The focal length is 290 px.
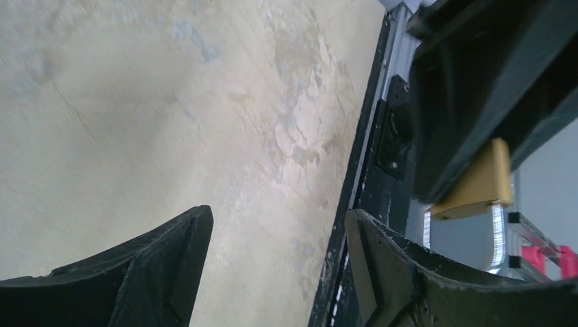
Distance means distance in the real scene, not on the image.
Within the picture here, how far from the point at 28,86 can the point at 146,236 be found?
240mm

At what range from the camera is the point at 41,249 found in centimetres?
22.8

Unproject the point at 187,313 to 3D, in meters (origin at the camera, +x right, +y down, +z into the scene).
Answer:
(-0.041, 0.058, 0.114)

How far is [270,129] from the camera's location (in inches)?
14.84

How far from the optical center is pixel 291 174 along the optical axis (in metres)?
0.384

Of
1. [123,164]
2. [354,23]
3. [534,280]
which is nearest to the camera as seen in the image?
[123,164]

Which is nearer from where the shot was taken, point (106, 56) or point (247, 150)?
point (106, 56)

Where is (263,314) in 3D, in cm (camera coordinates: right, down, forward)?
(-3.3, 16.7, 32.6)

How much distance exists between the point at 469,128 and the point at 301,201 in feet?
0.897

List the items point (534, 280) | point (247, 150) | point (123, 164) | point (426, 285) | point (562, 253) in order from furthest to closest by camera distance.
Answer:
point (562, 253), point (534, 280), point (247, 150), point (123, 164), point (426, 285)

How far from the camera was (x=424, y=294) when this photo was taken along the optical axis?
63 millimetres

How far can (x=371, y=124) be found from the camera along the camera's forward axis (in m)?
0.500

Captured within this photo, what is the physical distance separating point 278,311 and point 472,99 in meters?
0.302

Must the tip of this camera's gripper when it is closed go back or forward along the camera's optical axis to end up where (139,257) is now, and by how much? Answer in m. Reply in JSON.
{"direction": "back", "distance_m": 0.067}

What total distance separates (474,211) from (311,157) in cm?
29.0

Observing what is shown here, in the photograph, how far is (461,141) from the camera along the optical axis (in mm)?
130

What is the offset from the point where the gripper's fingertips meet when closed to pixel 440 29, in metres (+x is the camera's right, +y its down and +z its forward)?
(0.084, -0.095, 0.003)

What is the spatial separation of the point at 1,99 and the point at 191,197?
169 millimetres

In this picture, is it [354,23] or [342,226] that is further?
[354,23]

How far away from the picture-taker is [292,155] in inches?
15.35

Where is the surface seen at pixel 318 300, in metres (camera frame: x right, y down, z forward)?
(0.033, 0.173, 0.372)

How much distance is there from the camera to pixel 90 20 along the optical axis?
0.279 meters

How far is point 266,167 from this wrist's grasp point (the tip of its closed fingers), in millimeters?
218

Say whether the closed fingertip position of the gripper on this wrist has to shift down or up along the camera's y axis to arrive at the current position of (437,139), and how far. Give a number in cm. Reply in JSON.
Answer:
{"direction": "up", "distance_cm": 3.7}

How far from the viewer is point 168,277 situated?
9.7cm

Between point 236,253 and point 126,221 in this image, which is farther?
point 236,253

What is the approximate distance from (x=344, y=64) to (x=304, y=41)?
0.086 meters
